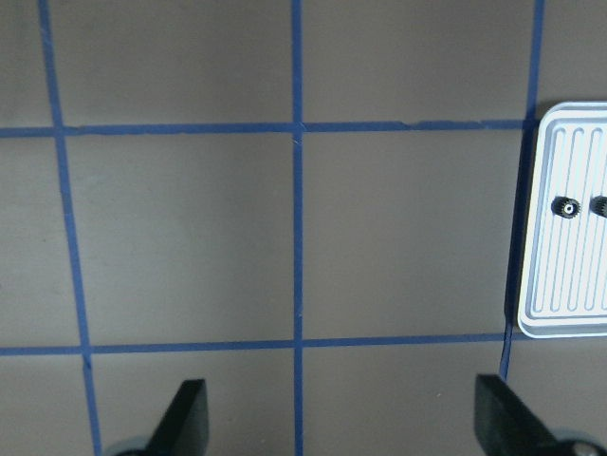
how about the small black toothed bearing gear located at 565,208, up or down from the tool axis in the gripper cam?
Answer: Up
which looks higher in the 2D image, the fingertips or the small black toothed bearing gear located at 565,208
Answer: The small black toothed bearing gear located at 565,208
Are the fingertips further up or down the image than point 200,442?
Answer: Up
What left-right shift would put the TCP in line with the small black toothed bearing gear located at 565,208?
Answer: Right 26.1 cm
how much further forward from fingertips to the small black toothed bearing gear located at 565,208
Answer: Approximately 31.1 cm
